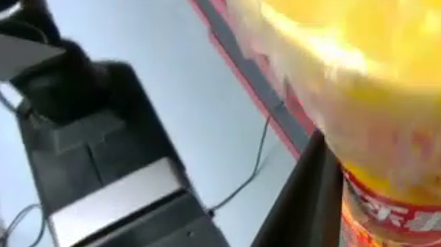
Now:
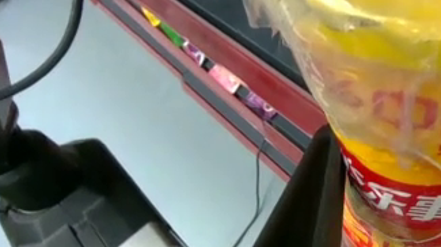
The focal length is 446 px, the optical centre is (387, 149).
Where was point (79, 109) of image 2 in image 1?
[100, 31]
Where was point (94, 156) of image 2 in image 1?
[123, 81]
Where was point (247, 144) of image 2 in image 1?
[259, 106]
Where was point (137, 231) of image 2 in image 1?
[151, 163]
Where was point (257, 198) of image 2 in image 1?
[257, 159]
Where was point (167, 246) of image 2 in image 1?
[177, 185]
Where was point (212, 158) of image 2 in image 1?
[221, 111]
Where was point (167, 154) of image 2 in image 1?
[178, 96]
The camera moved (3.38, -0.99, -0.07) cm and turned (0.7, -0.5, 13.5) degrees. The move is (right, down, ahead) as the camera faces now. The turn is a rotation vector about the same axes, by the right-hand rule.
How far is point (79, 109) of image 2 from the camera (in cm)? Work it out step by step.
In image 1: (100, 31)
Lens distortion: small
With the camera's turn undone = (100, 31) rotated by (-0.7, 0.5, -13.5) degrees = (87, 107)
Parallax in x = 87 - 79 = 8 px, too small to triangulate
Depth ≈ 183.3 cm
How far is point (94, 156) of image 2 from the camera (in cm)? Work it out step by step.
In image 1: (123, 81)
Lens distortion: small
With the camera's turn undone = (123, 81) rotated by (-0.7, 0.5, -13.5) degrees = (121, 149)
Parallax in x = 121 - 94 = 27 px
Pixels from centre = 121 - 387 = -266 px
Depth = (focal length * move right - pixels from centre * move ahead) / parallax = (446 * 3.38 - (-266) * (-0.07)) / 27 = (1507.48 - 18.62) / 27 = 1488.86 / 27 = 55.1 cm
